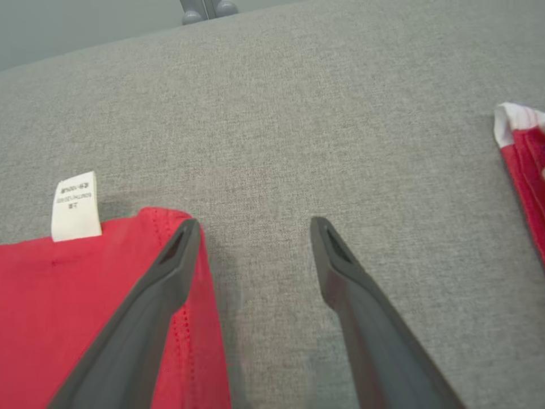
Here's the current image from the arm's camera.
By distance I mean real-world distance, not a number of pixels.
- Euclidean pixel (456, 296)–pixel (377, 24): 204 mm
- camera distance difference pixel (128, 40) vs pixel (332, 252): 169 mm
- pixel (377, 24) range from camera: 223 mm
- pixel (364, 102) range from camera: 181 mm
